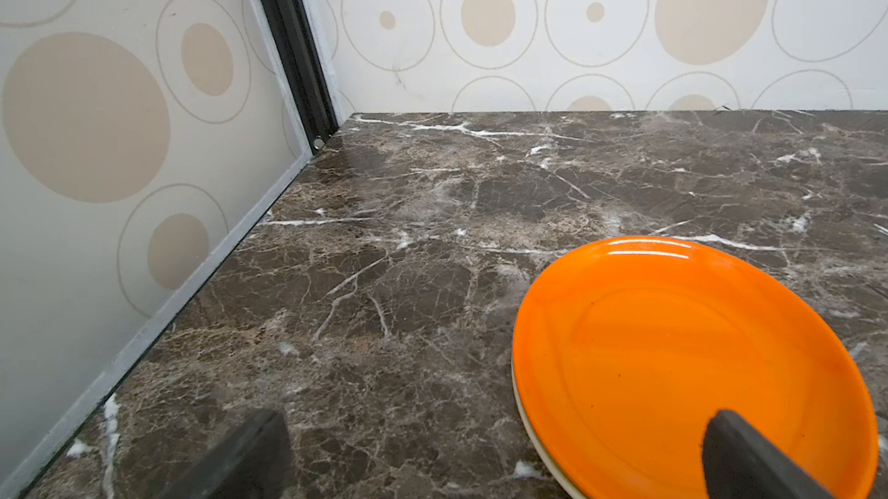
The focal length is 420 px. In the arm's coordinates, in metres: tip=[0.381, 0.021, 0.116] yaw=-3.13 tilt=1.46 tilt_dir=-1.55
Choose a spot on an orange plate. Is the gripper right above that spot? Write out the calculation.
Orange plate: at (680, 372)
Where the gripper would land: below the image
Offset right in the image ≈ 0.087 m
Offset up in the image ≈ 0.077 m
Image right, in the arm's axes = (cos(yaw), sin(yaw)) = (cos(-3.13), sin(-3.13)) = (-1.000, -0.012)
Image up, in the arm's axes = (-sin(yaw), cos(yaw)) = (0.012, -1.000)
Move = offset right × image right + offset up × image up = 0.087 × (-1.000, -0.012) + 0.077 × (0.012, -1.000) = (-0.086, -0.078) m
Goal = tip + move = (0.381, 0.021) + (-0.086, -0.078) = (0.295, -0.057) m
Distance to move = √((-0.086)² + (-0.078)²) = 0.116 m
Lined up (within 0.02 m)? 0.116 ≥ 0.02, so no
